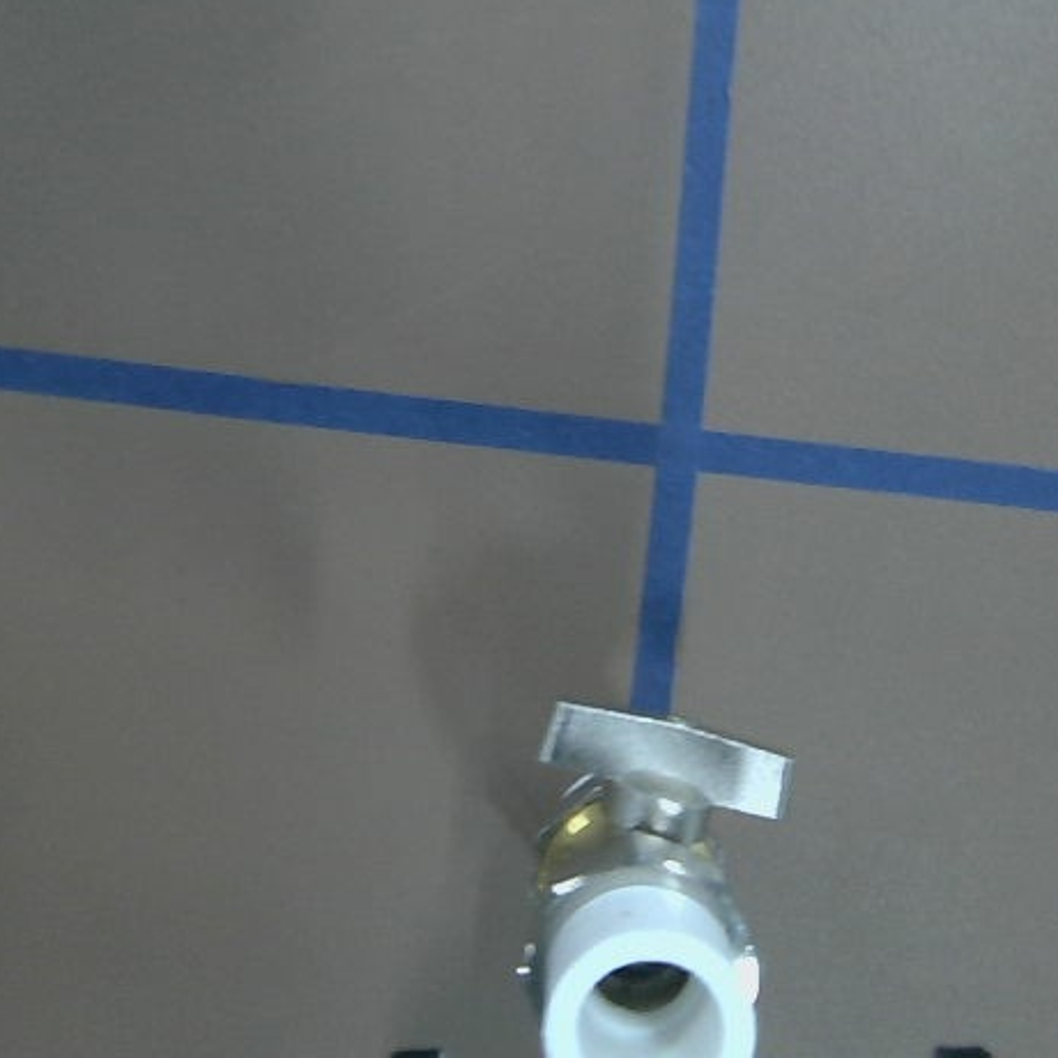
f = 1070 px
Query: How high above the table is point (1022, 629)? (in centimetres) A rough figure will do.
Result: 0 centimetres.
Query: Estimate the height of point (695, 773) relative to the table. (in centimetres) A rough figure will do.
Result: 5 centimetres.
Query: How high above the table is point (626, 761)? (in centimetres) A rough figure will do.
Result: 5 centimetres.
